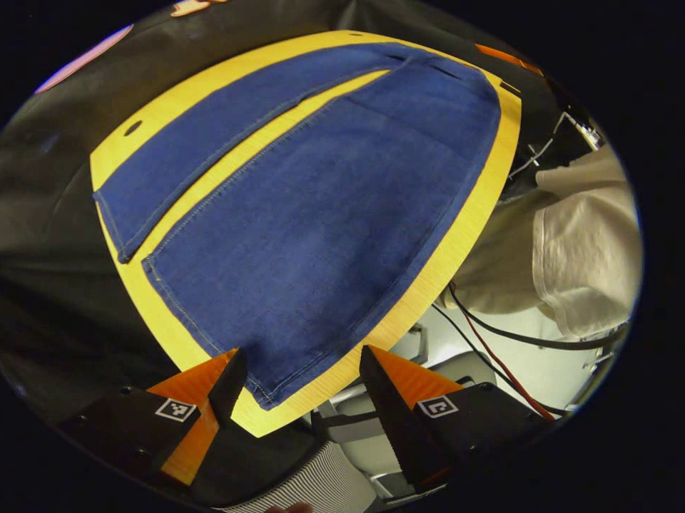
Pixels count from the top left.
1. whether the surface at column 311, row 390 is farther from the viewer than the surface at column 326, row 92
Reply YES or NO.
NO.
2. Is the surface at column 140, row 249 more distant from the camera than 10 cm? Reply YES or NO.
YES.
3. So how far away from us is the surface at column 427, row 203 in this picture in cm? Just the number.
18.8
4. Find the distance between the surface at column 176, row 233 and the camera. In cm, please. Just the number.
18.2
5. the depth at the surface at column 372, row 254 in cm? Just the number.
17.5
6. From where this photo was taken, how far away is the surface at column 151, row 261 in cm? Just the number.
17.2
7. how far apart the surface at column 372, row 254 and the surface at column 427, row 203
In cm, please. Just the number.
7.4
